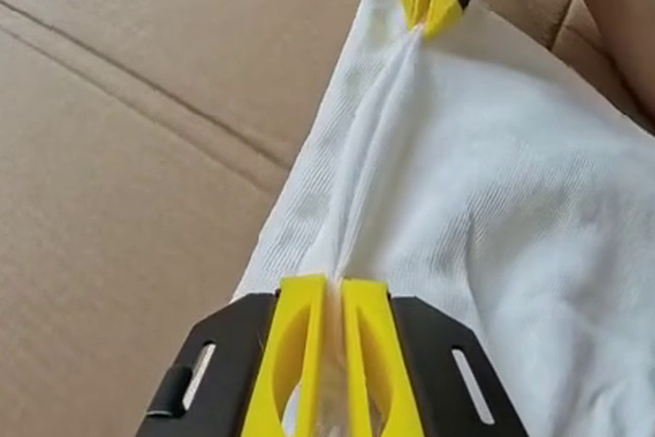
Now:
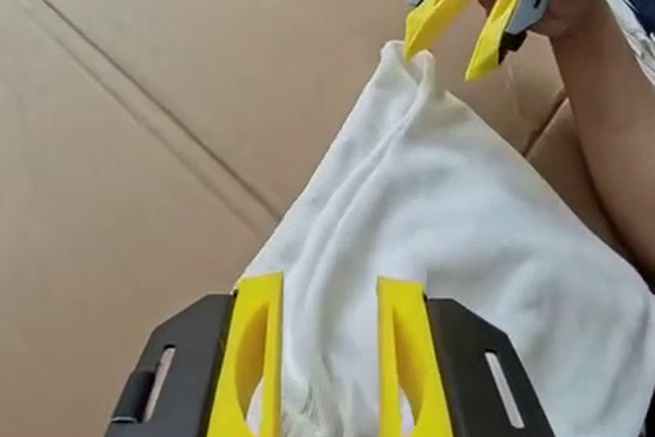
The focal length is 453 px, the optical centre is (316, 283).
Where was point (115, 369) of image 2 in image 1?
[137, 374]
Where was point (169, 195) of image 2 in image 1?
[159, 167]
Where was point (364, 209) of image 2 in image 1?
[383, 139]
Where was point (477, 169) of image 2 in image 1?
[505, 74]
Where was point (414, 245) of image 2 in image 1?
[451, 167]
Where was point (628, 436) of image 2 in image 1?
out of view
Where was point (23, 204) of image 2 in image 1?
[6, 215]
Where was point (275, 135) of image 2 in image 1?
[267, 76]
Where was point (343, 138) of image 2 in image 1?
[344, 64]
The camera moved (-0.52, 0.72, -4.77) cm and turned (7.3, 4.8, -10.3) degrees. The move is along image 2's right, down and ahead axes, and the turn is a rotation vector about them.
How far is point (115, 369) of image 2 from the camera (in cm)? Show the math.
Same point in image 1: (137, 374)
Lens distortion: too large to triangulate
Estimated depth ≈ 30.8 cm
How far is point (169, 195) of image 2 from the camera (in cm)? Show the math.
Same point in image 1: (159, 167)
Lens distortion: too large to triangulate
Estimated depth ≈ 36.9 cm
